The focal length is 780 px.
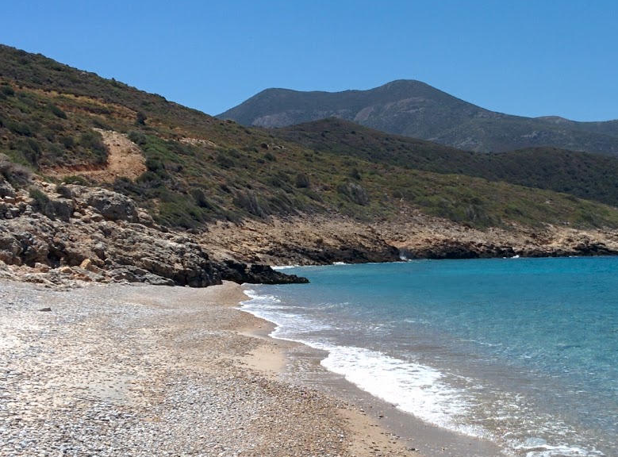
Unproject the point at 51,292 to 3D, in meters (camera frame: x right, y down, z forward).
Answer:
(-7.86, 2.05, 25.76)

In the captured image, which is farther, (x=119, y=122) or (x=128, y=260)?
(x=119, y=122)

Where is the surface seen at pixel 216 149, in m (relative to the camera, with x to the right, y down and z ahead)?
(-7.95, -6.85, 72.31)

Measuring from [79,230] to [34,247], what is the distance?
12.1 ft

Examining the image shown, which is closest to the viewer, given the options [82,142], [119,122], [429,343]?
[429,343]

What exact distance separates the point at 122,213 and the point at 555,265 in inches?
1640

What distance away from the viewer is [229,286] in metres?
39.4

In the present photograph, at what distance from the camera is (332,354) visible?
18244 mm

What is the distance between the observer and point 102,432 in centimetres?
949

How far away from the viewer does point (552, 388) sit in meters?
14.1

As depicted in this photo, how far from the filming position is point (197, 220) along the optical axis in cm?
5410

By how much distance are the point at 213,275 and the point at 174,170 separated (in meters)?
22.6

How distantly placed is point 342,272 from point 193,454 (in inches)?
1792

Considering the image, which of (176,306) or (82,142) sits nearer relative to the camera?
(176,306)

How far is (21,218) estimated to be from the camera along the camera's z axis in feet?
104

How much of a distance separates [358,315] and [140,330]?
9793 mm

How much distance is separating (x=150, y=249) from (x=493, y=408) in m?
25.9

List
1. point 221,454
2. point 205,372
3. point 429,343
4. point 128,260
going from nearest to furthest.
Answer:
point 221,454, point 205,372, point 429,343, point 128,260

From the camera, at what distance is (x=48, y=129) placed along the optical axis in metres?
57.1

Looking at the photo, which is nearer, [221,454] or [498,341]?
[221,454]

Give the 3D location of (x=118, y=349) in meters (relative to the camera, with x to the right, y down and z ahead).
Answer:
(-3.62, 2.37, 15.79)

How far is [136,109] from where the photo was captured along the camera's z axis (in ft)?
266

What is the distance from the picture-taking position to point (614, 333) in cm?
2136
